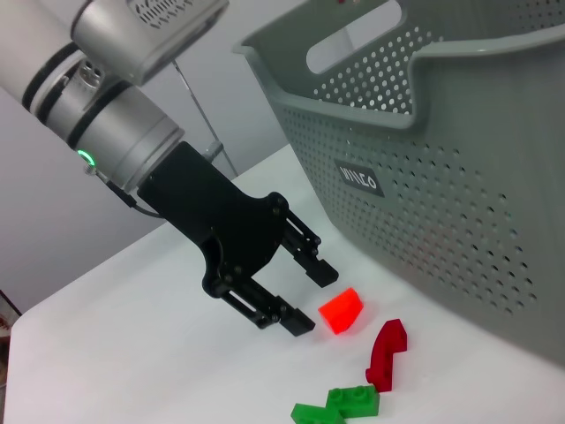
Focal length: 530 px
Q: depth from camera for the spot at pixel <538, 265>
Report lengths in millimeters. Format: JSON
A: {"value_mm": 255}
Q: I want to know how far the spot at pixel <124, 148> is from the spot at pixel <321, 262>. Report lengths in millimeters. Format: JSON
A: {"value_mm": 182}
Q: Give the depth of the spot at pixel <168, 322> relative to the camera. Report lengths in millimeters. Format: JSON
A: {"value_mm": 525}
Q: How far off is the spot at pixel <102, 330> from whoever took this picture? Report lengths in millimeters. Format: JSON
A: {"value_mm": 570}
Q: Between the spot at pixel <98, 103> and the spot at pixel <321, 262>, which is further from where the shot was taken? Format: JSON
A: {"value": "spot at pixel <321, 262>"}
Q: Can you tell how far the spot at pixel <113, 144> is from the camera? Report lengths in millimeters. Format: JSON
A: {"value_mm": 329}
